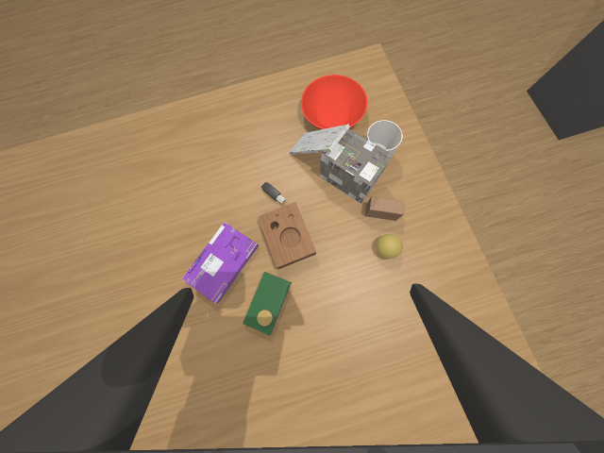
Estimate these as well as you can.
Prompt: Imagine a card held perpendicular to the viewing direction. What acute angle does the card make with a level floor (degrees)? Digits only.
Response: 14

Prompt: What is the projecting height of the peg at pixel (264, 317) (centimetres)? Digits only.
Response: 0.8

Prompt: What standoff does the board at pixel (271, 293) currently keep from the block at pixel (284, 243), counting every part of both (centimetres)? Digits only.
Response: 1.3

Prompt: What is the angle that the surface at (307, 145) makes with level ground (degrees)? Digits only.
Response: 46

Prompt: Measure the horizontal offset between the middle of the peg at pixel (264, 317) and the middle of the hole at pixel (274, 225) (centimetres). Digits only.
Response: 15.4

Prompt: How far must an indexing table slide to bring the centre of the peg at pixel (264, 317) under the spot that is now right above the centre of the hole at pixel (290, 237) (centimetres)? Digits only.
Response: 13.8

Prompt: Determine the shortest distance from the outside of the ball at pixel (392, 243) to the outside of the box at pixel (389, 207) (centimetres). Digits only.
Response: 3.2

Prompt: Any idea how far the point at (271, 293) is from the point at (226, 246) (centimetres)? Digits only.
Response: 11.5

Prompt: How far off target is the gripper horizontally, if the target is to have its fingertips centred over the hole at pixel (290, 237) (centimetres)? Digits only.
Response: 9.1

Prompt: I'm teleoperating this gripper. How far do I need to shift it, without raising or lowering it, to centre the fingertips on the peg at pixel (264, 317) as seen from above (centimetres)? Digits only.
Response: 8.9

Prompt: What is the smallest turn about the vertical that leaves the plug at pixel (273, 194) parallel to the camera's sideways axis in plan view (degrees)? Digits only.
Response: 41

